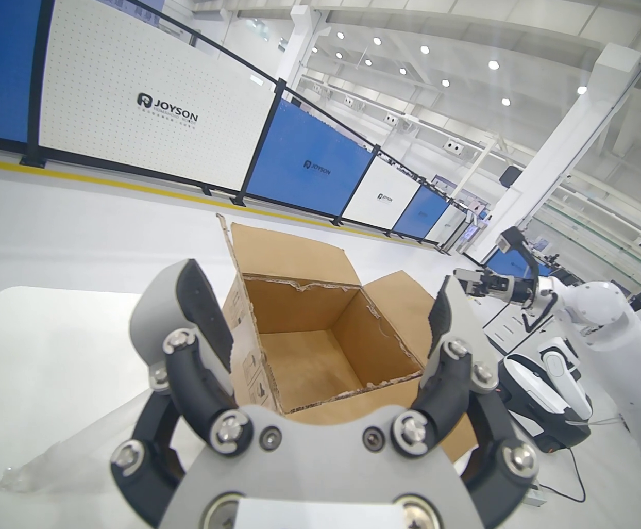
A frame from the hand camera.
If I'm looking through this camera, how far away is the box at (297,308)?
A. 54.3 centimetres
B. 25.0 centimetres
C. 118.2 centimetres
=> A. 54.3 centimetres
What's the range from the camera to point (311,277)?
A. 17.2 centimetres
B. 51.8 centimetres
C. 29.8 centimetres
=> B. 51.8 centimetres
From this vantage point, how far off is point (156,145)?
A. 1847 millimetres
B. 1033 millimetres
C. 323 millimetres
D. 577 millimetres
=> A. 1847 millimetres
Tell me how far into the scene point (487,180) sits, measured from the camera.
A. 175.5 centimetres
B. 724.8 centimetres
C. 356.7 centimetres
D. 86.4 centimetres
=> B. 724.8 centimetres
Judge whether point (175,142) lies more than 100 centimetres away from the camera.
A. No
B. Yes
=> B. Yes
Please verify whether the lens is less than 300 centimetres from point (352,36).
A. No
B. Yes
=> A. No
